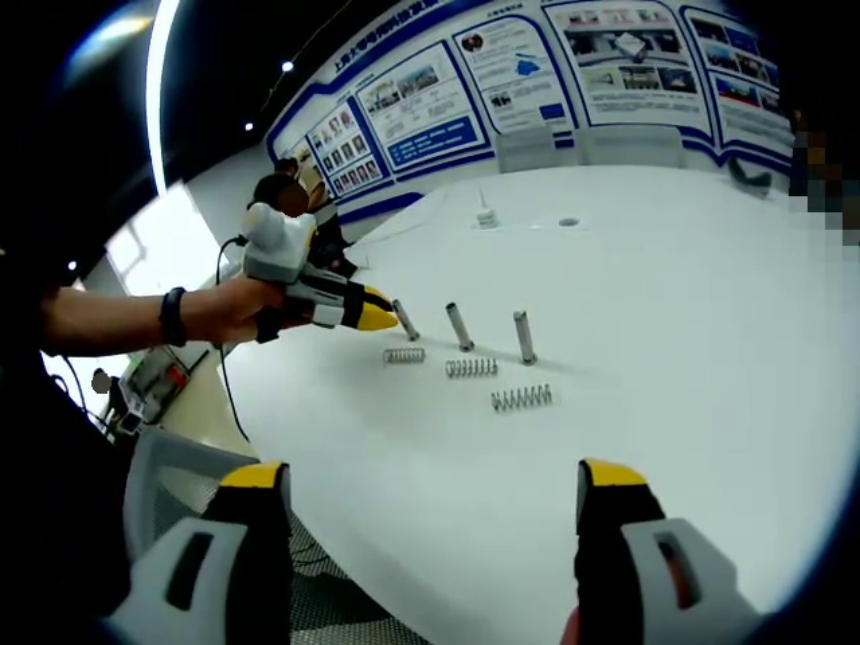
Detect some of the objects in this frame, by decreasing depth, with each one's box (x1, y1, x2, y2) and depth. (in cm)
1. white poster board: [308, 101, 383, 196], 270.9 cm
2. white poster board: [357, 43, 486, 171], 191.9 cm
3. gray chair: [494, 126, 560, 173], 159.5 cm
4. metal spring: [383, 348, 426, 364], 34.7 cm
5. metal rod: [446, 302, 474, 352], 30.1 cm
6. metal spring: [445, 359, 499, 379], 28.4 cm
7. metal rod: [513, 310, 536, 366], 23.0 cm
8. metal spring: [490, 384, 552, 411], 22.2 cm

